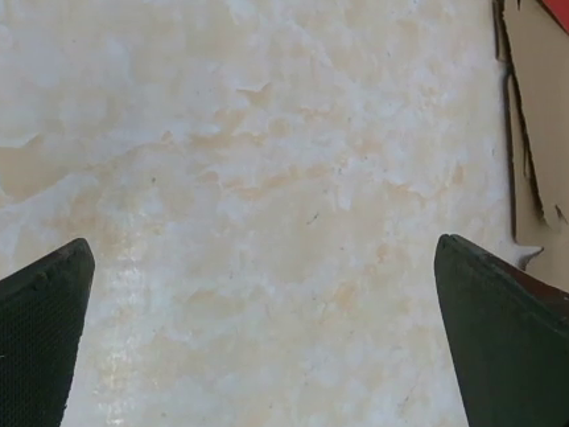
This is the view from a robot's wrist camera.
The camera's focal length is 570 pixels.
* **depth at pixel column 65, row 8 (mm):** 283
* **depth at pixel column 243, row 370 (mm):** 360
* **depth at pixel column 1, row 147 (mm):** 268
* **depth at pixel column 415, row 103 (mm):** 454
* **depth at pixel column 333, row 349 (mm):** 406
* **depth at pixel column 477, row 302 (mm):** 122
